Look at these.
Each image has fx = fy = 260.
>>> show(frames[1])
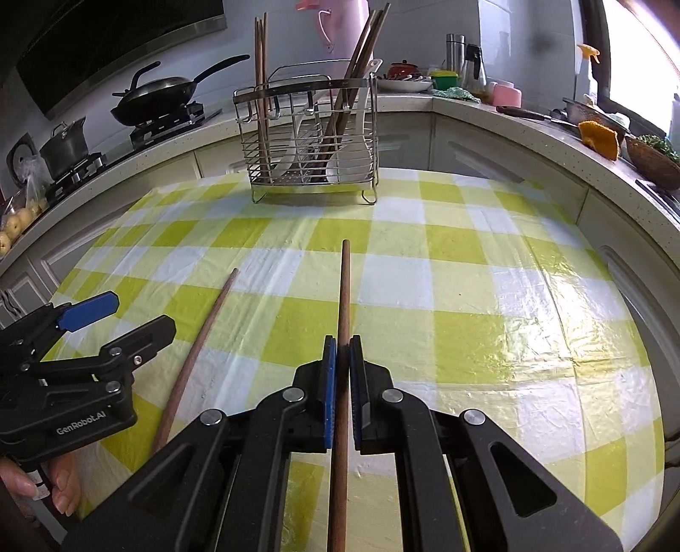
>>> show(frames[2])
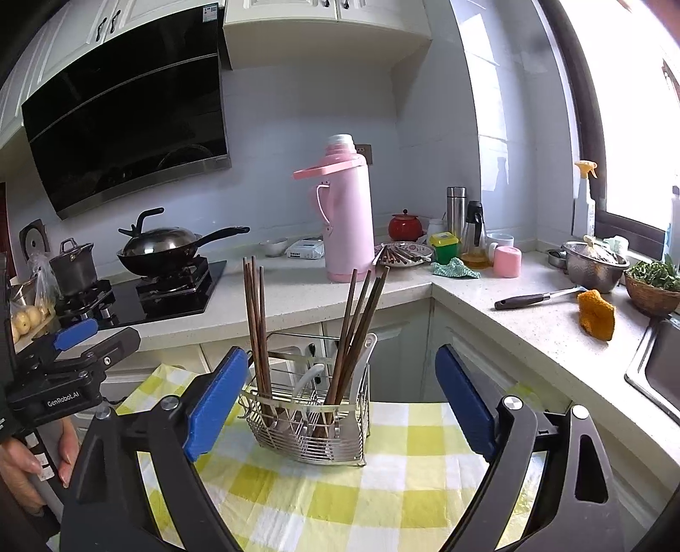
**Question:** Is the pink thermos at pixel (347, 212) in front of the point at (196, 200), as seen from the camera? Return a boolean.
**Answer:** True

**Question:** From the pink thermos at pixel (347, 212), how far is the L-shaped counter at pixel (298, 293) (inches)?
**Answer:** 8.9 inches.

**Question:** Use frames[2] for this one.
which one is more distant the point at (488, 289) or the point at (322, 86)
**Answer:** The point at (322, 86).

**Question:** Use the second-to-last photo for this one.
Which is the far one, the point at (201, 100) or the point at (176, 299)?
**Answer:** The point at (201, 100).

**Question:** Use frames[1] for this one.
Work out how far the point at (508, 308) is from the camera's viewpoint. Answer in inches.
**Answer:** 7.0 inches.

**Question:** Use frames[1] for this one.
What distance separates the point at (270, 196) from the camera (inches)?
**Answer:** 13.1 inches.

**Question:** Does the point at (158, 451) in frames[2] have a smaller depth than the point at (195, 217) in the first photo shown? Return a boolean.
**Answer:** True

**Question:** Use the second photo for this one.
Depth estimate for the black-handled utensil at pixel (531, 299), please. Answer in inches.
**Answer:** 17.3 inches.

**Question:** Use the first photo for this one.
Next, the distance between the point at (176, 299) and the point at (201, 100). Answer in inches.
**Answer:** 40.8 inches.

